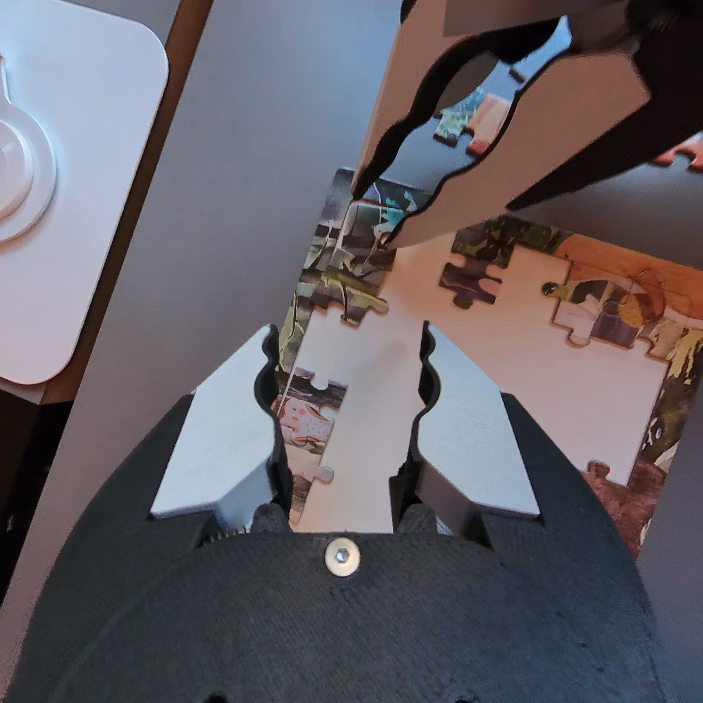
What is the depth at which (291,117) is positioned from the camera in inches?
6.72

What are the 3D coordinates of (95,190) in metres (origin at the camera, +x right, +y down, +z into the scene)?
(-0.153, -0.096, 0.176)

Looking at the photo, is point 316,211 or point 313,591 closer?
point 313,591

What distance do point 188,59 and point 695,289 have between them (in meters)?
0.313

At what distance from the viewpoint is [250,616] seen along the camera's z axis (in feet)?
0.143

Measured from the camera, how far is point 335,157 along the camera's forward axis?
16.9 centimetres

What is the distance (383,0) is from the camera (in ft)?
0.549

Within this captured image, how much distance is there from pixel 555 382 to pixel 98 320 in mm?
267

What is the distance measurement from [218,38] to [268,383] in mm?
215

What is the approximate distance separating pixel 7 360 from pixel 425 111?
26.6 centimetres

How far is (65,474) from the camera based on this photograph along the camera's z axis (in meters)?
0.177

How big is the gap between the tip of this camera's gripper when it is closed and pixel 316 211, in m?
0.071

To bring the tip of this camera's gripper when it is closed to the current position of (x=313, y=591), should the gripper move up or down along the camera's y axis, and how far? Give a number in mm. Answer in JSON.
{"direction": "down", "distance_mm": 52}

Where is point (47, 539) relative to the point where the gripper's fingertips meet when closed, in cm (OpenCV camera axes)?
(-18.2, 12.8, 2.5)

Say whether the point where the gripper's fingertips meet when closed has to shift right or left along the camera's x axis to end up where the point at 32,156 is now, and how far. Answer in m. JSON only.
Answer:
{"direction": "left", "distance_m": 0.187}

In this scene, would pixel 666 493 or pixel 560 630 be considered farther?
pixel 666 493

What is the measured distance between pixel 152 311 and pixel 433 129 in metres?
0.193

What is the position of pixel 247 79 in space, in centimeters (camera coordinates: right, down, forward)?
(-6.1, -15.9, 17.3)

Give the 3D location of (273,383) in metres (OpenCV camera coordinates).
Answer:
(-0.028, 0.012, 0.107)

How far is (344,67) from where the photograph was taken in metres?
0.169

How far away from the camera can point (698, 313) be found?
15.3cm

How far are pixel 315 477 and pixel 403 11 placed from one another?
20.2 centimetres

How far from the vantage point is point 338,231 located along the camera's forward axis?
0.551 feet

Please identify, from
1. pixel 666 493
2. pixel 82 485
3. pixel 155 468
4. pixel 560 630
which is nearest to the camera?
pixel 560 630

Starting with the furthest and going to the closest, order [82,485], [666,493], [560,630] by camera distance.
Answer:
[82,485] → [666,493] → [560,630]

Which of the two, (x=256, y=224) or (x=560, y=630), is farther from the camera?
(x=256, y=224)

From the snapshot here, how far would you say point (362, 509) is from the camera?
0.537ft
